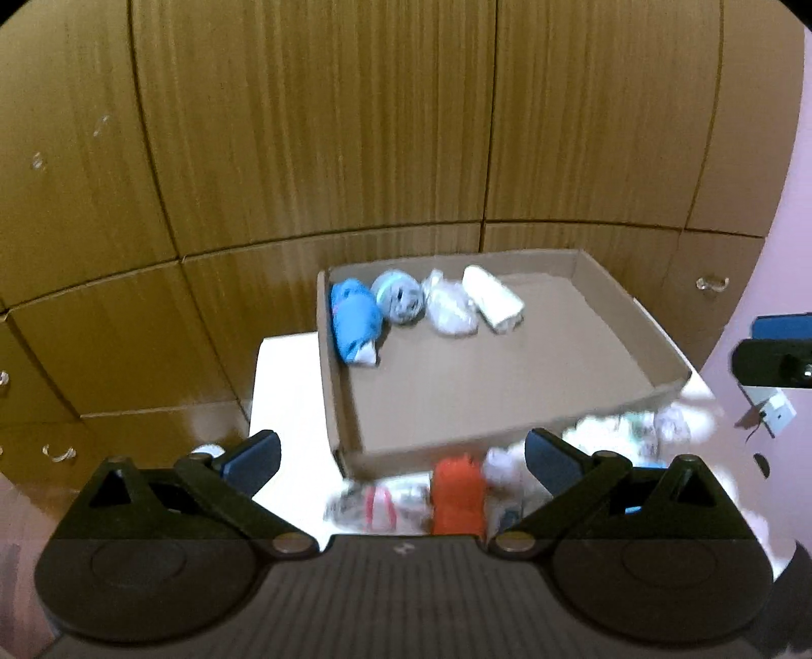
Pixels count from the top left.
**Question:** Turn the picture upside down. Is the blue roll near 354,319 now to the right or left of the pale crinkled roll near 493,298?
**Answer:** Right

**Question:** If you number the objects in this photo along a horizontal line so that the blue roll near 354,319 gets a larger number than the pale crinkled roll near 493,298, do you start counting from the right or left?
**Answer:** Right

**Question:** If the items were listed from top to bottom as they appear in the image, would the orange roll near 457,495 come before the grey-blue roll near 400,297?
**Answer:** No

